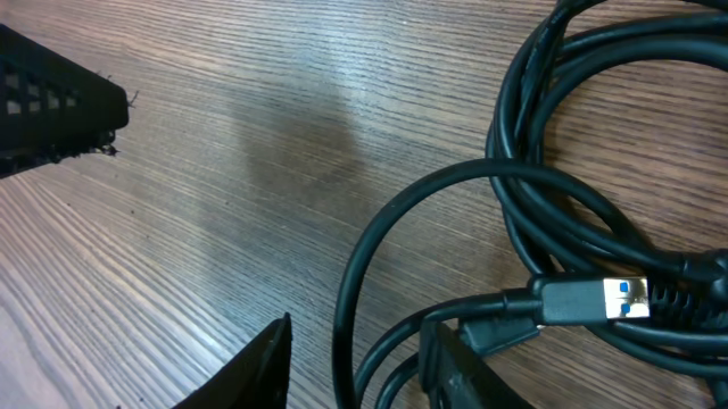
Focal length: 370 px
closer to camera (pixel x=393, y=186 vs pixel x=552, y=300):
Pixel x=552, y=300.
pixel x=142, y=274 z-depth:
0.232 metres.
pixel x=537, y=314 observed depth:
0.106 metres.
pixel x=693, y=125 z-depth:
0.119 metres.
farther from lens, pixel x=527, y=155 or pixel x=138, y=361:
Pixel x=138, y=361.
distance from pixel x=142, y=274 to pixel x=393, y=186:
0.175 metres.
